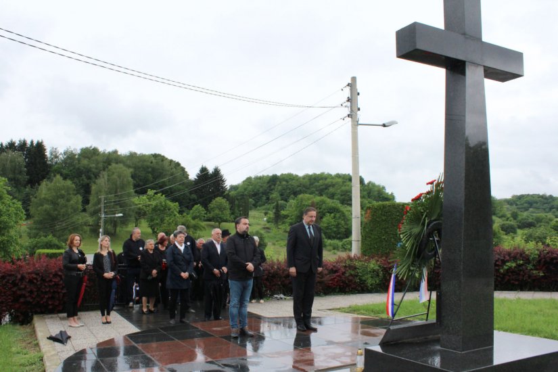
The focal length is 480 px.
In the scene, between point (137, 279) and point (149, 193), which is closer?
point (137, 279)

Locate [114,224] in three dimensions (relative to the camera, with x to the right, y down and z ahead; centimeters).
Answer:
(-2377, 562, 7012)

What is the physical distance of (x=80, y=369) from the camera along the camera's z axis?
596 cm

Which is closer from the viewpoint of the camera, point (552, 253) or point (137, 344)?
point (137, 344)

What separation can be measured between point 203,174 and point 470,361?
74824 mm

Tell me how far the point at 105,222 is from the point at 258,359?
221 feet

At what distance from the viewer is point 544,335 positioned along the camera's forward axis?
771cm

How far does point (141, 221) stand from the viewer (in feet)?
242

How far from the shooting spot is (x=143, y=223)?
76875 millimetres

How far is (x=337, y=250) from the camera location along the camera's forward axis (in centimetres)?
3938

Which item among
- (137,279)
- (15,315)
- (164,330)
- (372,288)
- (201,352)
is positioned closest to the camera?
(201,352)

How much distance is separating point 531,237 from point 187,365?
70.3 feet

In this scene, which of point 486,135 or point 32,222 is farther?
point 32,222

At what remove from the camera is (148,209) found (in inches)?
2405

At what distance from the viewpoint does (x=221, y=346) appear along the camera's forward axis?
7223mm

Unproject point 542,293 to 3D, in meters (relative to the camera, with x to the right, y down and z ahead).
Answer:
(7.60, 3.11, 14.00)

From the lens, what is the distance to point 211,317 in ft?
32.1

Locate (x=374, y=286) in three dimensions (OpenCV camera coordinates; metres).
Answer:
(2.89, 3.04, 14.69)

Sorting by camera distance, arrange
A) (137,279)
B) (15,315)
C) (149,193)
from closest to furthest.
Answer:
(15,315) → (137,279) → (149,193)

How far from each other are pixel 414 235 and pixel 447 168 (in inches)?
41.0

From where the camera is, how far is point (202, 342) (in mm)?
7527

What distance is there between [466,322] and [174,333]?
5.16 meters

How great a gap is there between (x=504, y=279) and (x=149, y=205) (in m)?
52.4
